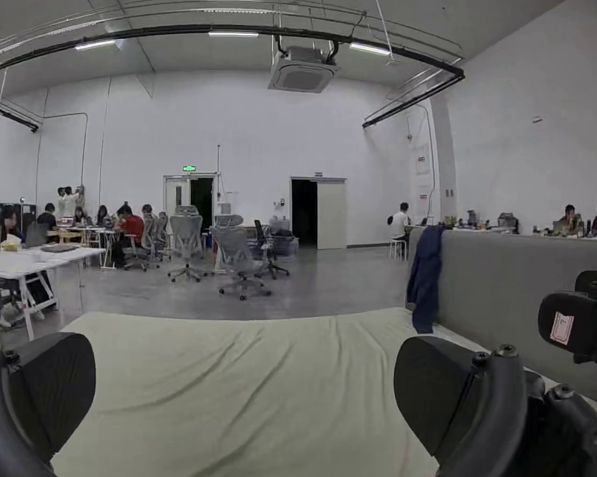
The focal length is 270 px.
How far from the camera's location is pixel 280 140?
7.289 m

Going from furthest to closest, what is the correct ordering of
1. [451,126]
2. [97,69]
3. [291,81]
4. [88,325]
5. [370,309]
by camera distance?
1. [451,126]
2. [97,69]
3. [291,81]
4. [370,309]
5. [88,325]

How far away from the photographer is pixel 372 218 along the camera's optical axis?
8.242 m

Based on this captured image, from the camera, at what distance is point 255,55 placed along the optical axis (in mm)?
6032

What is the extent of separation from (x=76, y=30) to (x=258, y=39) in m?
4.460

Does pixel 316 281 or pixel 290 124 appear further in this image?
pixel 290 124

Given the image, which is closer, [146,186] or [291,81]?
[291,81]

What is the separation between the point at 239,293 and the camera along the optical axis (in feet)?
11.575

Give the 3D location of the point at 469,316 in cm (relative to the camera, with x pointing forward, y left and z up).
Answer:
(112.2, -84.2, -39.3)

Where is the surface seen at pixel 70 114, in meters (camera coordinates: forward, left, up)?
(5.494, 6.983, 3.765)

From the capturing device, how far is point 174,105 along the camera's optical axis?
21.030ft

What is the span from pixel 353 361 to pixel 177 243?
352.7 cm

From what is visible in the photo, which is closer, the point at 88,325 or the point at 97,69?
the point at 88,325

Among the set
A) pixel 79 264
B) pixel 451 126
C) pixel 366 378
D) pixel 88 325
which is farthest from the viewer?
pixel 451 126

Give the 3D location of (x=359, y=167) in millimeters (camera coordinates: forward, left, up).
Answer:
(7967, -1927, 2150)

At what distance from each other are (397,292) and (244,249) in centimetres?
219.3

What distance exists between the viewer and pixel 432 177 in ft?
24.559

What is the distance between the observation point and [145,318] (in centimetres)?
131.1

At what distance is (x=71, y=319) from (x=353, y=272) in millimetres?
4492

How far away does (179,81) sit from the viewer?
20.831 ft

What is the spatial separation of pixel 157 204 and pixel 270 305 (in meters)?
5.258

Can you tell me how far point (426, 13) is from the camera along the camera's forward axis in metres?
3.986

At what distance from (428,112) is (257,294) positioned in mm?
7497
